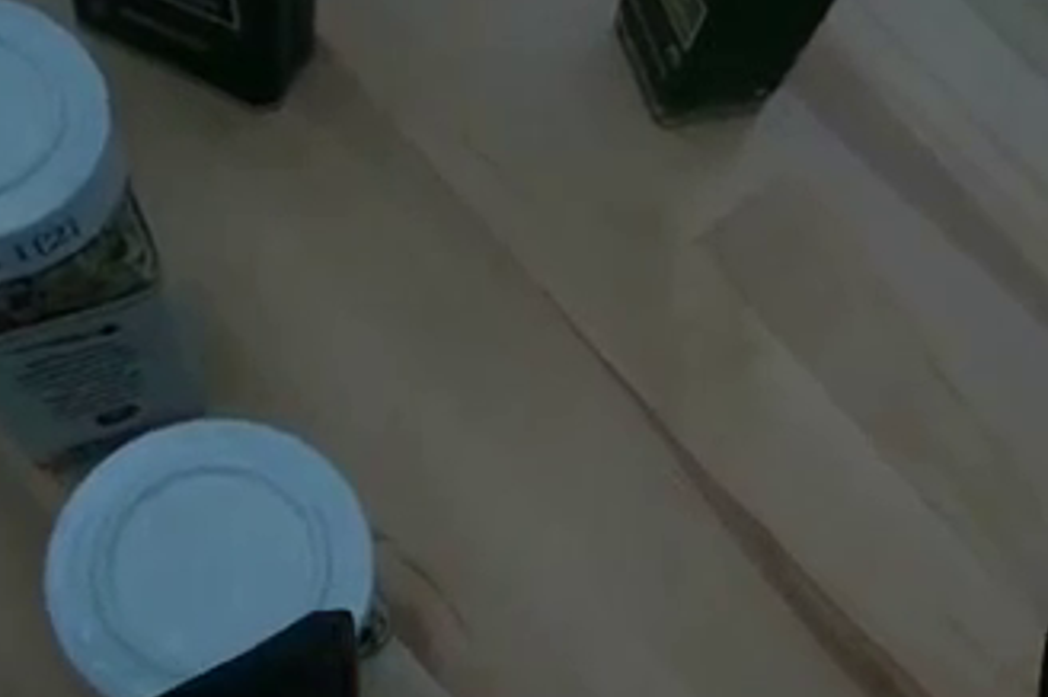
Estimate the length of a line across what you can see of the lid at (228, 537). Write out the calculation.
Real span ≈ 4.3 cm
Opposite edges: (48, 605), (351, 492)
Span in the image = √((351 - 48)² + (605 - 492)²) = 323 px
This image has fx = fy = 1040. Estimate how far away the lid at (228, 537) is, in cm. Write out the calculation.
Depth = focal length · real span / span in the image = 1040 · 4.3 / 323 = 13.8 cm
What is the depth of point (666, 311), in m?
0.30
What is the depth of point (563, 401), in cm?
28.4
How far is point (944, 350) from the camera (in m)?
0.32
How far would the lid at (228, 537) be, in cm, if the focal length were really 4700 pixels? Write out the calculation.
Depth = focal length · real span / span in the image = 4700 · 4.3 / 323 = 62.6 cm
